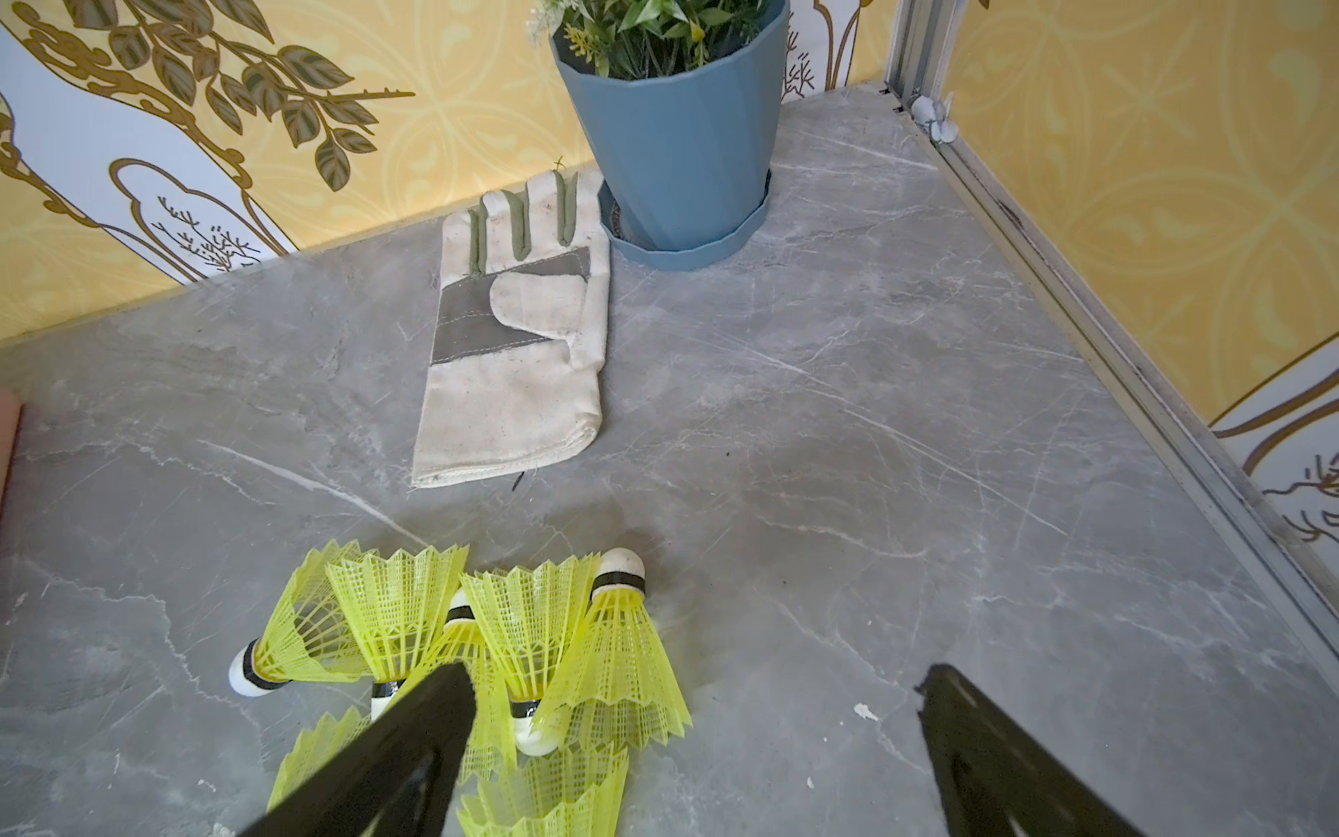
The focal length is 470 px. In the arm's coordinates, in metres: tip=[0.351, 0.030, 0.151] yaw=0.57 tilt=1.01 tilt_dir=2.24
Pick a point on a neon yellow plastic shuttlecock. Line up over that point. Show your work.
Neon yellow plastic shuttlecock: pixel (527, 809)
Going straight down, the gripper lands at: (735, 711)
Gap right in the image ≈ -0.090 m
Gap up in the image ≈ -0.035 m
Image right, in the arm's axes = (cos(yaw), sin(yaw)) = (cos(0.57), sin(0.57)) = (0.842, 0.540)
Image up, in the arm's axes = (-sin(yaw), cos(yaw)) = (-0.540, 0.842)
Move = gap right · image right + gap up · image up = -0.090 · (0.842, 0.540) + (-0.035) · (-0.540, 0.842) = (-0.057, -0.078) m
New position = tip + move = (0.351, 0.030) + (-0.057, -0.078) = (0.294, -0.048) m
Distance to move = √((-0.057)² + (-0.078)²) = 0.097 m
Already lined up (within 0.02 m)? 0.097 ≥ 0.02, so no
